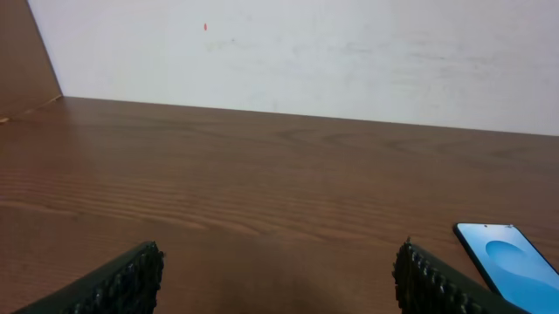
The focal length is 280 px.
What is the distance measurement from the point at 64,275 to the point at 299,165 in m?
0.314

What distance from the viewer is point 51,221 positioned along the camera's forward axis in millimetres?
324

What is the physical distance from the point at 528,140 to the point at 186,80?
2.340 feet

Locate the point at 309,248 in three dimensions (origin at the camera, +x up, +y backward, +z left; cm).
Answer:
(-9.9, -31.0, -3.1)

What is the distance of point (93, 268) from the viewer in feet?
0.902

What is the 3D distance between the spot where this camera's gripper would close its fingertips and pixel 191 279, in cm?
21.1

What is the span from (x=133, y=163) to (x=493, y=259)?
48.1 cm

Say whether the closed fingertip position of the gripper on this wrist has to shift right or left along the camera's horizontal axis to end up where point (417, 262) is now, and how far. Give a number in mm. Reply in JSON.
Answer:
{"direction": "right", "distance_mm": 40}

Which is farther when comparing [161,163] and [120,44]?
[120,44]

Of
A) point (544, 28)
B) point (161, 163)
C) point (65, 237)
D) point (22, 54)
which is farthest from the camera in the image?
point (22, 54)

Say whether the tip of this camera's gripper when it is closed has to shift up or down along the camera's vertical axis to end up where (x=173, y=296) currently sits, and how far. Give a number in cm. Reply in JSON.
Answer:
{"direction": "down", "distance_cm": 9.2}

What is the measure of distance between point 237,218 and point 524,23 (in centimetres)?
59.3

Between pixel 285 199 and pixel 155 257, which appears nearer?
pixel 155 257

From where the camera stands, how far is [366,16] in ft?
1.672

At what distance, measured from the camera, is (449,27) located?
0.509m

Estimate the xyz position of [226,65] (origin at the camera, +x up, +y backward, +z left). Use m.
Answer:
(0.186, -0.577, 0.112)

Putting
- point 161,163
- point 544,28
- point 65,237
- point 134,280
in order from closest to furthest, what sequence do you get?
point 134,280 → point 65,237 → point 161,163 → point 544,28

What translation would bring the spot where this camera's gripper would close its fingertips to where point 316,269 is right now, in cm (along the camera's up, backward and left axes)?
(-8.0, -19.2, -3.7)

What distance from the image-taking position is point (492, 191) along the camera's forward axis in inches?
16.28

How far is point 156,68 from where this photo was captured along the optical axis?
0.591m

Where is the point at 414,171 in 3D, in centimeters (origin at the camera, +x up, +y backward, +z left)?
(-2.3, -45.2, -21.2)

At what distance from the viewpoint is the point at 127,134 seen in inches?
20.02

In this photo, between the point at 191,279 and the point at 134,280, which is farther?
the point at 191,279

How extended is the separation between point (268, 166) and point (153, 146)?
0.666 feet

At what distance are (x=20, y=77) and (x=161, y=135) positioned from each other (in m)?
0.320

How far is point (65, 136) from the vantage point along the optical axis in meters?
0.491

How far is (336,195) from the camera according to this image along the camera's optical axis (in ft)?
1.274
